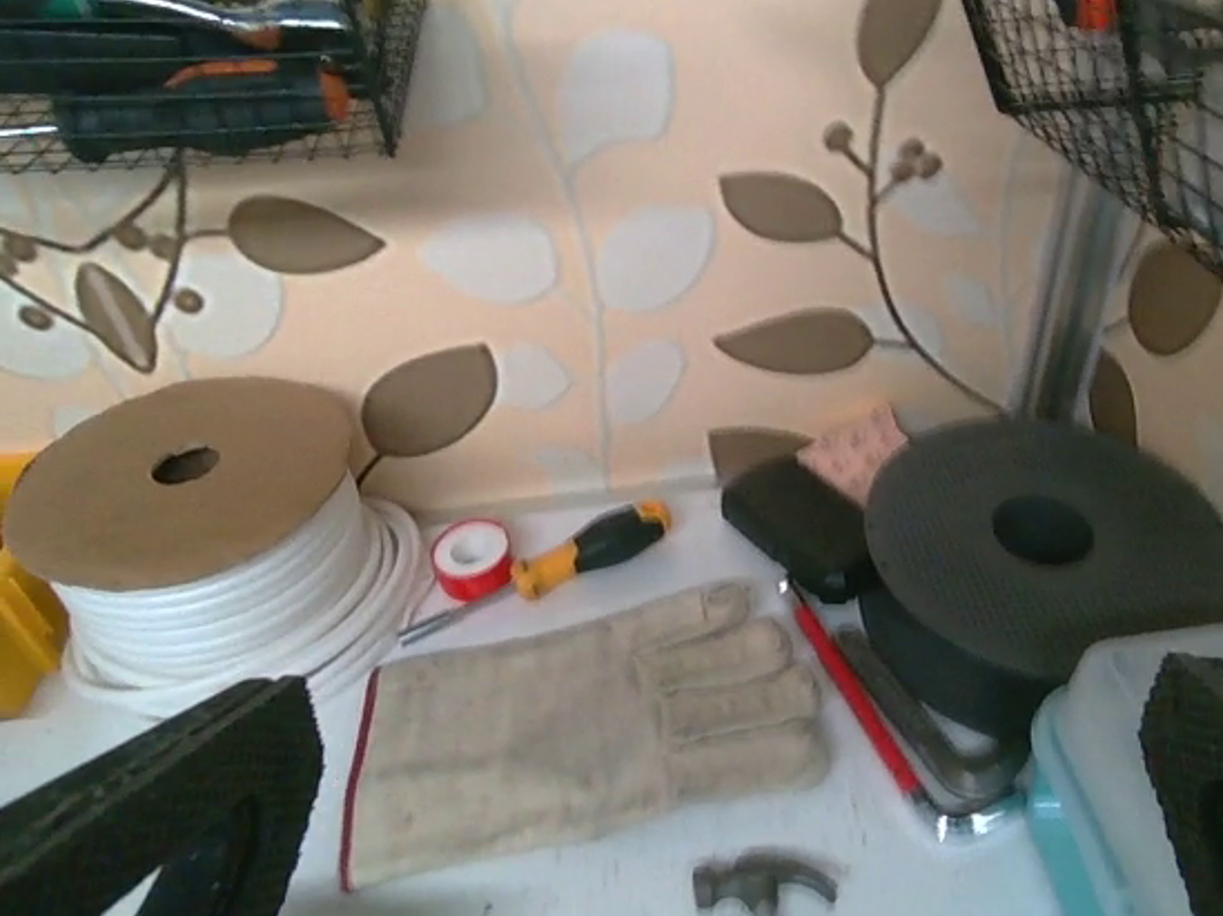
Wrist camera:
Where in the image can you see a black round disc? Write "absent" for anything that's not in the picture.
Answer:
[1048, 540]
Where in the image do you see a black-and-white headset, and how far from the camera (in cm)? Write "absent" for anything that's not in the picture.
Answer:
absent
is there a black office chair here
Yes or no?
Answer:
no
